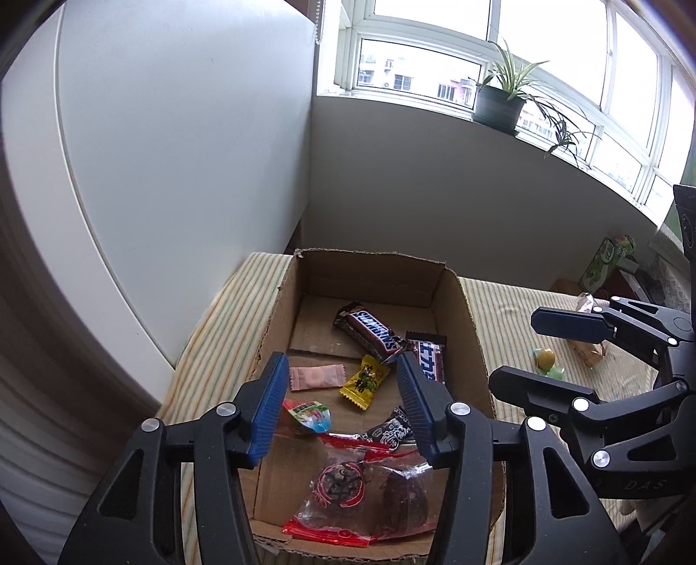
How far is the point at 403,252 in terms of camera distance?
82.4 cm

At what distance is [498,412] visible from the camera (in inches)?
8.45

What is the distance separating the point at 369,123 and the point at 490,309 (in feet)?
1.723

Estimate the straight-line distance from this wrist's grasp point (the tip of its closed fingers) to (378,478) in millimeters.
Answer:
92

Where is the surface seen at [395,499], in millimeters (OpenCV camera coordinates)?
(33, 133, 129)

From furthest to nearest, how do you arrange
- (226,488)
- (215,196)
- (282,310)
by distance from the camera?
(215,196), (282,310), (226,488)

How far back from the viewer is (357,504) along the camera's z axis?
5.04 inches

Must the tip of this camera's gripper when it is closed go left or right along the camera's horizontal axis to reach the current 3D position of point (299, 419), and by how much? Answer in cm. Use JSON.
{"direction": "left", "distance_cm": 3.2}

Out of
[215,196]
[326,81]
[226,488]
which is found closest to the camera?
[226,488]

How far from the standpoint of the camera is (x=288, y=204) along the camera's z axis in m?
0.549

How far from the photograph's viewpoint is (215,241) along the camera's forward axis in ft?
0.894

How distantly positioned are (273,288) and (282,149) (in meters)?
0.282

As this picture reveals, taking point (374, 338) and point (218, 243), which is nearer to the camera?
point (374, 338)

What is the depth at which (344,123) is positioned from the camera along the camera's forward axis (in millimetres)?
580

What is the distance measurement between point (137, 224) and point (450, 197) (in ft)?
2.385

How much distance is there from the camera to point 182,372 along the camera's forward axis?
210 mm

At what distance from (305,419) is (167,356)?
0.448 feet

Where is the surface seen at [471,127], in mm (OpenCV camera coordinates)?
(327, -414, 537)

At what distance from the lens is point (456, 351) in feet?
0.745

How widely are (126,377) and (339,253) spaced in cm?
22.6

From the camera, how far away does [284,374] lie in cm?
10.7

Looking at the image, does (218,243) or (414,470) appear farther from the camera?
(218,243)

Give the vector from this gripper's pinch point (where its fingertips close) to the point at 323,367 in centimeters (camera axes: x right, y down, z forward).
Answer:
(-1.8, 3.7, 10.5)

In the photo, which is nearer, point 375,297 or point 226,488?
point 226,488

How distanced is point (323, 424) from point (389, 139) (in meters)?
0.646

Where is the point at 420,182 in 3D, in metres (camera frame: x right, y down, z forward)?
(0.209, -0.287, 0.664)

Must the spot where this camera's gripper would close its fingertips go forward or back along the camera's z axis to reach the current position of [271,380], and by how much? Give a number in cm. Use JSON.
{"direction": "back", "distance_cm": 3.5}
